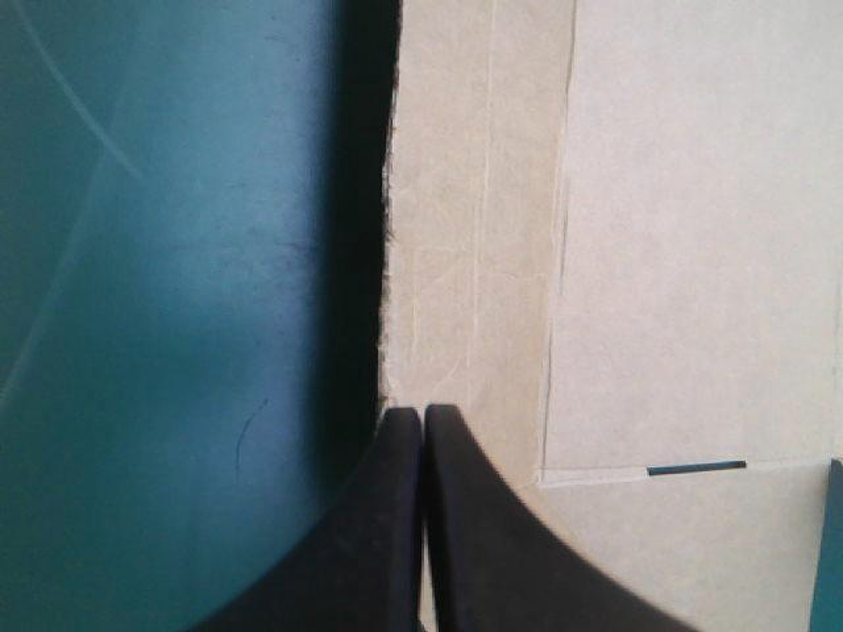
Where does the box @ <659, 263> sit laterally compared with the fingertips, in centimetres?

Roughly 10 centimetres to the right.

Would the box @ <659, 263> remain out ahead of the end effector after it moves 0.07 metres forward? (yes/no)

yes

